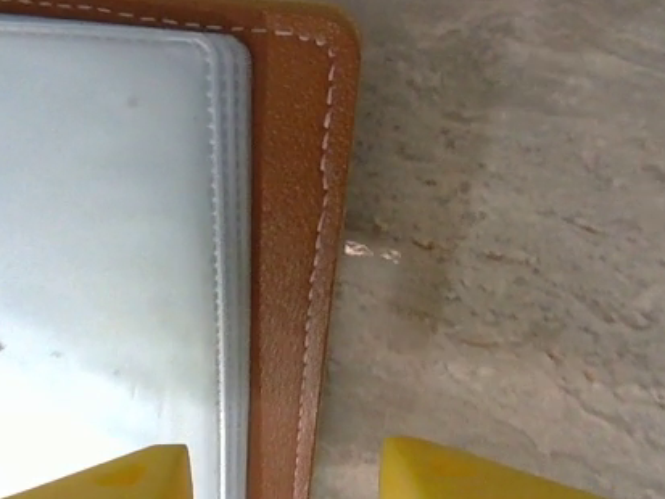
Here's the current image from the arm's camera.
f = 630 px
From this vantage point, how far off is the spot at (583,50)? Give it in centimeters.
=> Around 8.5 cm.
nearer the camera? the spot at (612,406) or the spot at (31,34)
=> The spot at (31,34).
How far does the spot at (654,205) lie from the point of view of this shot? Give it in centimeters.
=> Around 9.4 cm.
